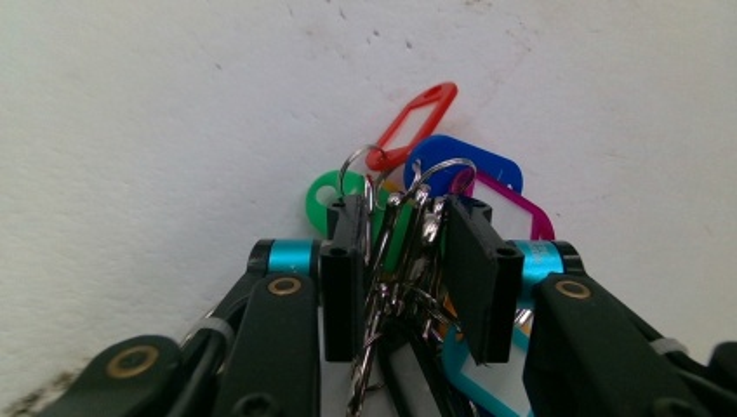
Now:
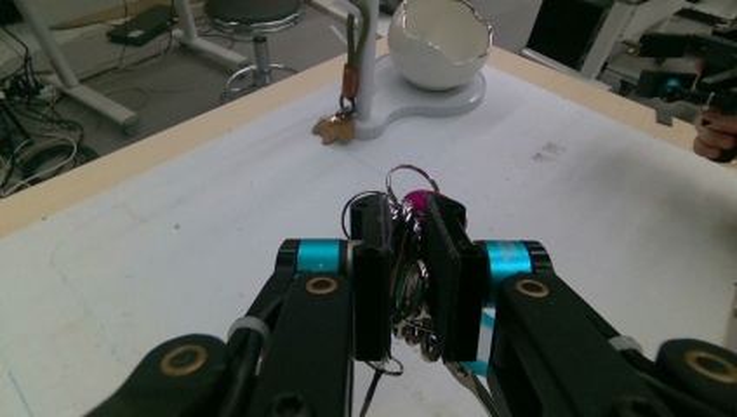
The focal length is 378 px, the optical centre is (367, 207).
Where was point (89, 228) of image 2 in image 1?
out of view
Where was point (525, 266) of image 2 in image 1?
on the gripper
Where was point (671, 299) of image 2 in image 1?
out of view
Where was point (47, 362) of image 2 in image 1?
out of view
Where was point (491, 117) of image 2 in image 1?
out of view
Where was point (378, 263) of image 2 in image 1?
on the gripper
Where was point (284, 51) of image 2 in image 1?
out of view
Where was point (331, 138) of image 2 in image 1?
out of view
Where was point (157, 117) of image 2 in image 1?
out of view
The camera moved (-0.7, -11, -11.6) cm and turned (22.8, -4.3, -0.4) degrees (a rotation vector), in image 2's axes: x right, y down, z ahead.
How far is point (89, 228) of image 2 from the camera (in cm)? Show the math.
In image 1: out of view, so can't triangulate
Depth by eye ≈ 34.1 cm
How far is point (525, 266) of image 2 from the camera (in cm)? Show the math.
In image 1: it moves with the camera, so can't triangulate
Depth by eye ≈ 8.0 cm
